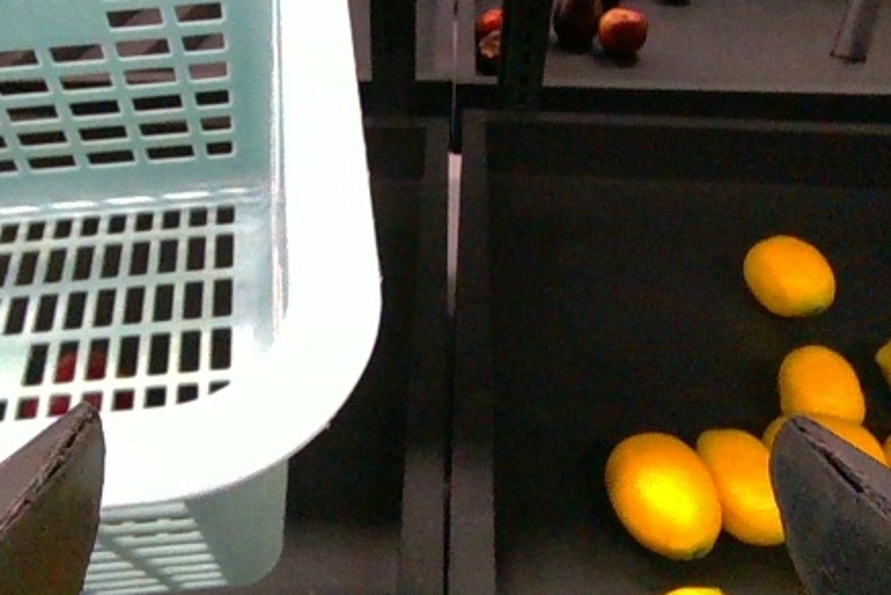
If the hand keeps moving straight where it points, how far until the fingertips are level with the small yellow fruit at 659,481?
The forward distance from the fingertips along the tool axis to the small yellow fruit at 659,481 is 11.0 inches.
The gripper should point straight at the small yellow fruit at 659,481. How far must it move in each in-plane direction?
The gripper is lined up with the small yellow fruit at 659,481 once it moves 6.5 inches right and 11.5 inches down.
